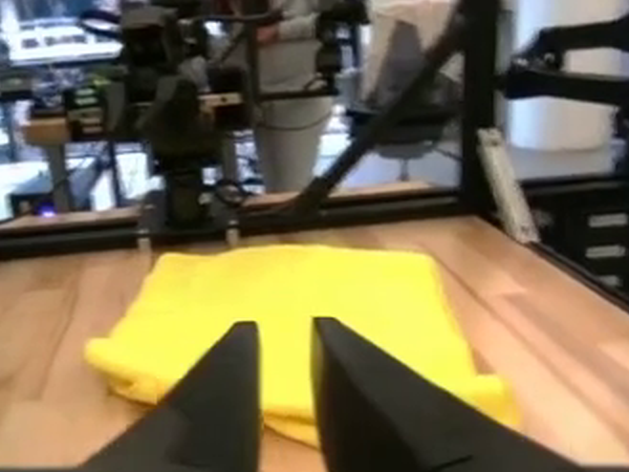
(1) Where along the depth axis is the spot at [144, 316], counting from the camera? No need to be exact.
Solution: 0.51 m
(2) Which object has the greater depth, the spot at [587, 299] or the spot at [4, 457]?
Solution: The spot at [587, 299]
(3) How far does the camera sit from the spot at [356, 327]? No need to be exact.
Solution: 0.50 m
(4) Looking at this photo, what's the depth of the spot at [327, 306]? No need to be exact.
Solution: 0.54 m
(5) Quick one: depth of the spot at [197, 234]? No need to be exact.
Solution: 0.74 m
